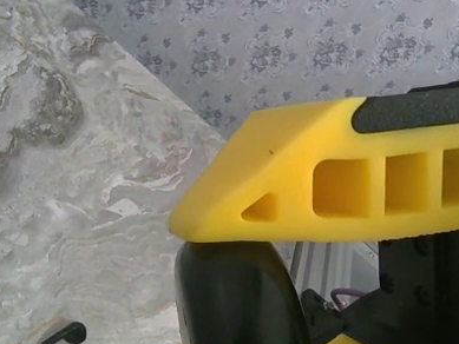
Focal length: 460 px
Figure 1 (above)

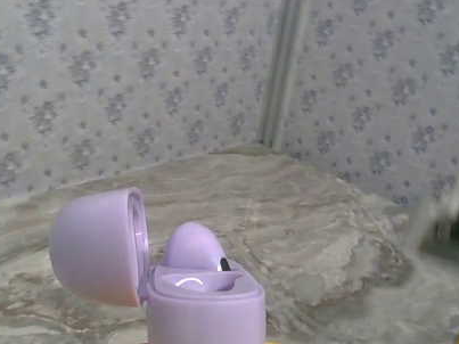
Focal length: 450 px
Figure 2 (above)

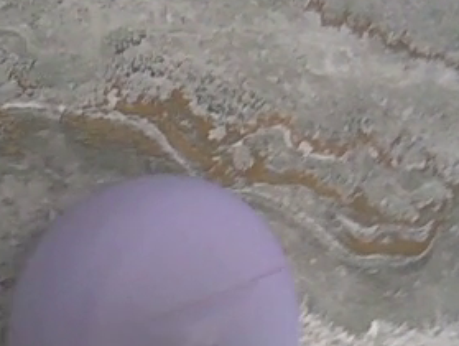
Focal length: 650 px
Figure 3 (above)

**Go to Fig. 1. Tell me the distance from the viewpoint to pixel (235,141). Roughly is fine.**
99 mm.

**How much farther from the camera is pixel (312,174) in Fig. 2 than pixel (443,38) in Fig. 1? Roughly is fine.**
232 mm.

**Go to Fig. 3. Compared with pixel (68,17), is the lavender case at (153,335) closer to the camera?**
Yes.

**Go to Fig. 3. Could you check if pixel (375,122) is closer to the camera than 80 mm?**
No.

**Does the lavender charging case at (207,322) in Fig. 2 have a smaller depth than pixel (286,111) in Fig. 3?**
Yes.

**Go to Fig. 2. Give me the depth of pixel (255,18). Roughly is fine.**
848 mm.

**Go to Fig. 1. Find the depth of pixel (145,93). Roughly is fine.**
585 mm.

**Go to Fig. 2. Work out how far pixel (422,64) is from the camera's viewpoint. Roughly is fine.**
754 mm.

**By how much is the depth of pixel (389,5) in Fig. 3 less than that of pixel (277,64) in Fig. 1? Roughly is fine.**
480 mm.

